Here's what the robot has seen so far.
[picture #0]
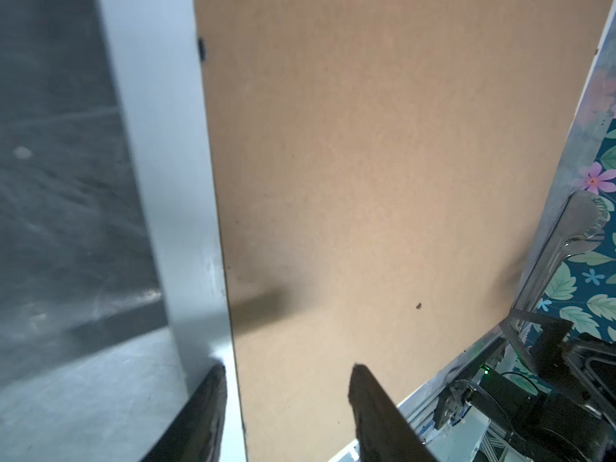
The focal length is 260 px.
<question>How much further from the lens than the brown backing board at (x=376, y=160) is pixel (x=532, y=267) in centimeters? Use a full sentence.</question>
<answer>Seen from the camera, pixel (x=532, y=267) lies further off than the brown backing board at (x=376, y=160) by about 33.8 centimetres.</answer>
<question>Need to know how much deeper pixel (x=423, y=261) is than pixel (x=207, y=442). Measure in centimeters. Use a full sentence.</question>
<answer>Along the optical axis, pixel (x=423, y=261) is offset behind pixel (x=207, y=442) by 11.8 centimetres.</answer>
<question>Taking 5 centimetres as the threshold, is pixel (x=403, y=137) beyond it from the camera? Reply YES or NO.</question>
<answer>YES</answer>
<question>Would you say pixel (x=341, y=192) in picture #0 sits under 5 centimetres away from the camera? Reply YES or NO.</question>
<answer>NO</answer>
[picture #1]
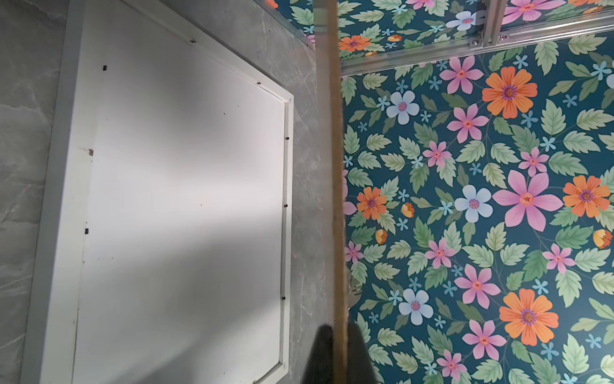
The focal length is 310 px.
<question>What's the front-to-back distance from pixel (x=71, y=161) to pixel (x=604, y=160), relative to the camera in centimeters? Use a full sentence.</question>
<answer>The depth gap between pixel (x=71, y=161) and the farther pixel (x=604, y=160) is 35.4 centimetres.</answer>
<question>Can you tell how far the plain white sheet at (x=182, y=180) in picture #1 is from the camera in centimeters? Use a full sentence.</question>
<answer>The image puts the plain white sheet at (x=182, y=180) in picture #1 at a depth of 36.5 centimetres.</answer>
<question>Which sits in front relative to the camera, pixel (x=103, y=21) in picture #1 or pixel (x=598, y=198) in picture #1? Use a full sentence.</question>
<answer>Comparing pixel (x=103, y=21) in picture #1 and pixel (x=598, y=198) in picture #1, the smaller distance from the camera belongs to pixel (x=103, y=21) in picture #1.</answer>
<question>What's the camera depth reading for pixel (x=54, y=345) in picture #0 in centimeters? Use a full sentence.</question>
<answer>The depth of pixel (x=54, y=345) in picture #0 is 8.1 centimetres.</answer>
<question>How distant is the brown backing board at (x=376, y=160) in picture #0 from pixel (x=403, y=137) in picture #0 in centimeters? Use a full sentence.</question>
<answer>The estimated distance from the brown backing board at (x=376, y=160) in picture #0 to pixel (x=403, y=137) in picture #0 is 1.9 centimetres.</answer>
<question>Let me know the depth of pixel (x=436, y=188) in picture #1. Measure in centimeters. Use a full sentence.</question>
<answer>Along the camera's viewing axis, pixel (x=436, y=188) in picture #1 is 79.6 centimetres out.</answer>
